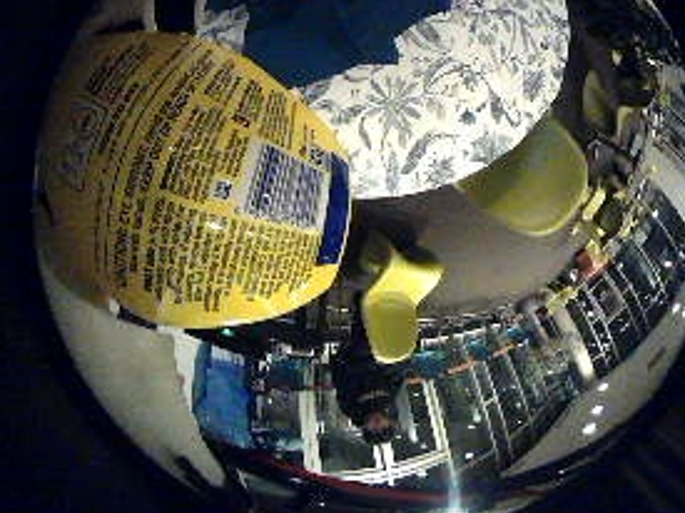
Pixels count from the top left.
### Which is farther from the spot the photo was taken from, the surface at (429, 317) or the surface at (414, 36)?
the surface at (429, 317)

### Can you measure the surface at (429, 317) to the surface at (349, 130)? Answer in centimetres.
~327.5 centimetres

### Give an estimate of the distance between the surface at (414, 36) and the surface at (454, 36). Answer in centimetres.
~7.4 centimetres

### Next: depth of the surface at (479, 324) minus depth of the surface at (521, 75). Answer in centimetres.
~300.0 centimetres

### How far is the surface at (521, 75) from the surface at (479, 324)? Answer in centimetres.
~417.6 centimetres

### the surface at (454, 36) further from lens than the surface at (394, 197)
nope

